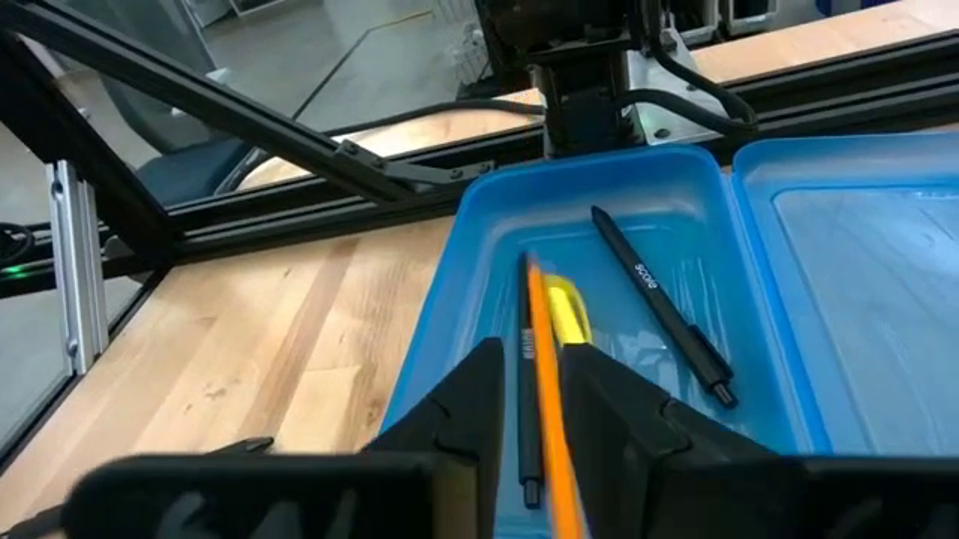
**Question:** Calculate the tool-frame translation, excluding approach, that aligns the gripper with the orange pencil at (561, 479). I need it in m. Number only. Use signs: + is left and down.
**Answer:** [-0.018, 0.076]

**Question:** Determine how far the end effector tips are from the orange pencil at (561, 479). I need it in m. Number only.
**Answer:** 0.089

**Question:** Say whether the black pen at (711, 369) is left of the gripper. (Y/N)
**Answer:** N

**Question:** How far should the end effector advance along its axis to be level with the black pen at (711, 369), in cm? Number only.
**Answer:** 7.1

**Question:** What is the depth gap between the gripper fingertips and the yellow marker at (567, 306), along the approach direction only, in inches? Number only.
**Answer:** 4.6

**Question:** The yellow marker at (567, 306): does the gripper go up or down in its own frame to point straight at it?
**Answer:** down

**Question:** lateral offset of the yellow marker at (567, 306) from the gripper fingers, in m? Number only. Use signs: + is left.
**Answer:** -0.029

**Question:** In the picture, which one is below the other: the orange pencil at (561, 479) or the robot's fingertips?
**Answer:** the orange pencil at (561, 479)

